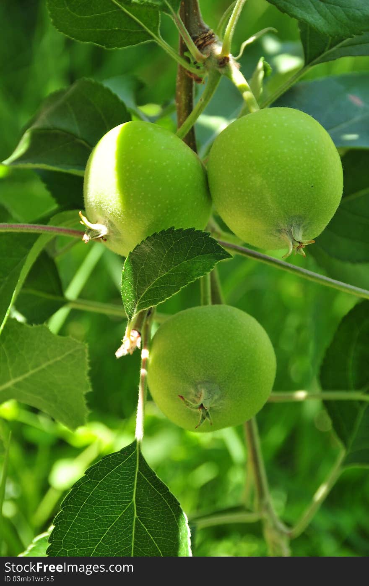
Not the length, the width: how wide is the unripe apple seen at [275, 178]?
My estimate is 3.9 centimetres.

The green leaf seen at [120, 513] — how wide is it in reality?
My estimate is 3.6 centimetres.

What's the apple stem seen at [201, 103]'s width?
I'd estimate 0.3 centimetres.

